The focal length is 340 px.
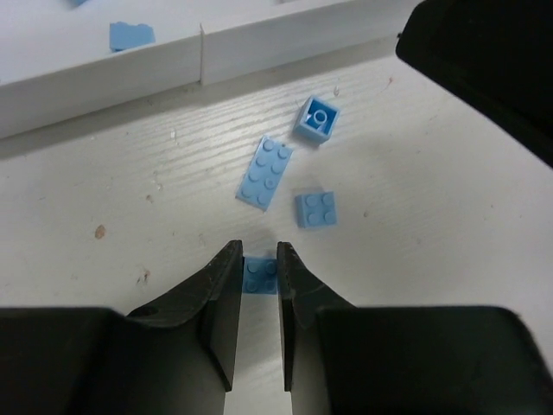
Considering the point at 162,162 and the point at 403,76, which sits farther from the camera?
the point at 403,76

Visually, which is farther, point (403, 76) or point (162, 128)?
point (403, 76)

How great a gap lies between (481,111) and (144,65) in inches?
4.29

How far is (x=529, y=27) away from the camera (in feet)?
0.21

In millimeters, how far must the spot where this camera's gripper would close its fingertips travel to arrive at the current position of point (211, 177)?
41

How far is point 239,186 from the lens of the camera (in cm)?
15.7

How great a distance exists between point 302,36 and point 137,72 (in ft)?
0.23

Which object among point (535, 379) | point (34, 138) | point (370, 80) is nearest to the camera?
point (535, 379)

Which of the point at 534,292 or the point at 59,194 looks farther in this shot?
the point at 534,292

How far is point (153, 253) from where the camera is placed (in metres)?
0.15

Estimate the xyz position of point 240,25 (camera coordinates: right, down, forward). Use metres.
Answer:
(-0.013, -0.064, 0.116)

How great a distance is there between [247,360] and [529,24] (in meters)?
0.15

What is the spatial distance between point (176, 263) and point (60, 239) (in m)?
0.05

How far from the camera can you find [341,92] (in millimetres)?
172

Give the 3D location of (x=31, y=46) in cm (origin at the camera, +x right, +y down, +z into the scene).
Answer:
(-10.1, -6.8, 13.6)

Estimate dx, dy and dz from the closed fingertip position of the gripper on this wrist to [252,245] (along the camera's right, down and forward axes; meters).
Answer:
(-0.006, -0.001, 0.008)

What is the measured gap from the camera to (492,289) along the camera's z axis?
0.19m

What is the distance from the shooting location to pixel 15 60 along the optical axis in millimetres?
135

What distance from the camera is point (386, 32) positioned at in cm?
17.2

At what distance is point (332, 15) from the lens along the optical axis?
0.13m

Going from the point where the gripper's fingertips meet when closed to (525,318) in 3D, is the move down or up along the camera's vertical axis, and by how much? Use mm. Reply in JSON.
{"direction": "down", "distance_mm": 45}

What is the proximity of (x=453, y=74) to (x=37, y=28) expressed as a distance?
15.8 centimetres

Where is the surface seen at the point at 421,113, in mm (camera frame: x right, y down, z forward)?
(78, -54, 183)

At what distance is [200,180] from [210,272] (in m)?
0.06

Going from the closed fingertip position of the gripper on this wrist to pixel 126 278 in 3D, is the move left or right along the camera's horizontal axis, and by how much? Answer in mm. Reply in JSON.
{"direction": "left", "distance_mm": 59}

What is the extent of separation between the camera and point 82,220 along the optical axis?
0.14 metres

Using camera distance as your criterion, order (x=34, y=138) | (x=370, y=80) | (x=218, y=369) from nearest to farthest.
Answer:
(x=218, y=369) → (x=34, y=138) → (x=370, y=80)
